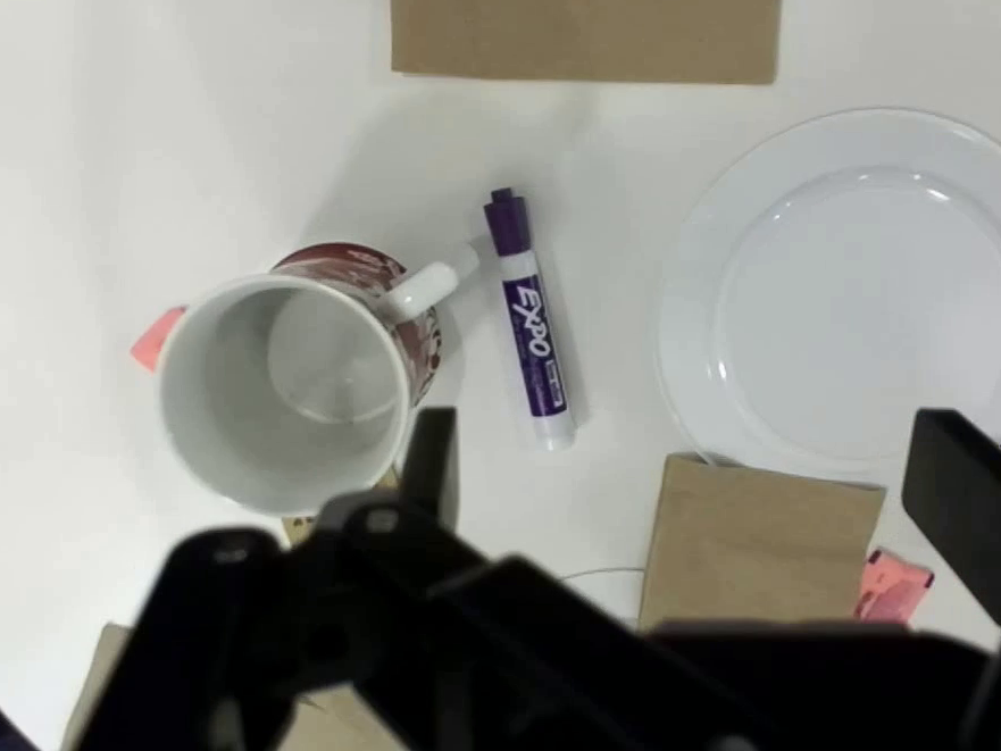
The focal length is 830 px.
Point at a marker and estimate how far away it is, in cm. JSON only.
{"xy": [535, 324], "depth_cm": 37.6}
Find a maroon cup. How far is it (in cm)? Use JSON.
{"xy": [289, 387], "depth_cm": 39.3}
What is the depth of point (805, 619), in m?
0.422
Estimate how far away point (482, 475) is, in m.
0.409
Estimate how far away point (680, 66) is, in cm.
36.1
